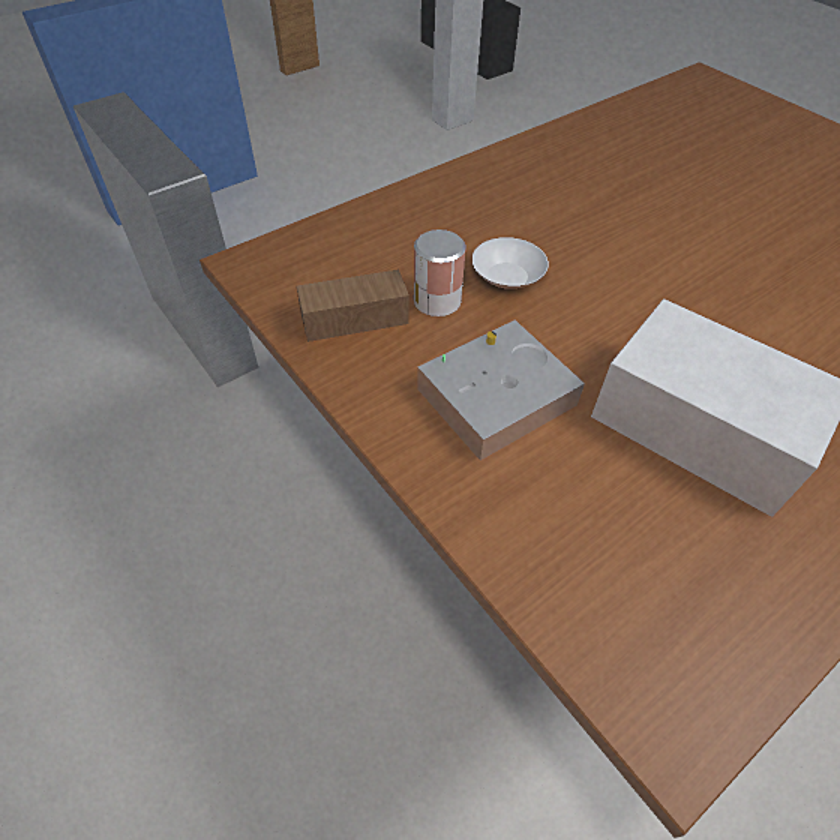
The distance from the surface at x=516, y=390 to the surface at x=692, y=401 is 0.210m.
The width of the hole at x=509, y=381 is 0.023m.
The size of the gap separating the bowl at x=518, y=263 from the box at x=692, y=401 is 0.188m.
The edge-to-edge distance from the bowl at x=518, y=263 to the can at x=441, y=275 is 0.034m.
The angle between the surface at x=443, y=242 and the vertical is 90°.
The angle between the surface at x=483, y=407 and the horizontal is 0°.
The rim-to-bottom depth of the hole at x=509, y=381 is 0.013m.
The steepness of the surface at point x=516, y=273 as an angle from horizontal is 2°.
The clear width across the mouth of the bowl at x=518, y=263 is 0.118m.
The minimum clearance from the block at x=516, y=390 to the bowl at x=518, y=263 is 0.088m.
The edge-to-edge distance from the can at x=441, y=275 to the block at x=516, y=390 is 0.095m.
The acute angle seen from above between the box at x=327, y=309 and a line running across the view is 15°.
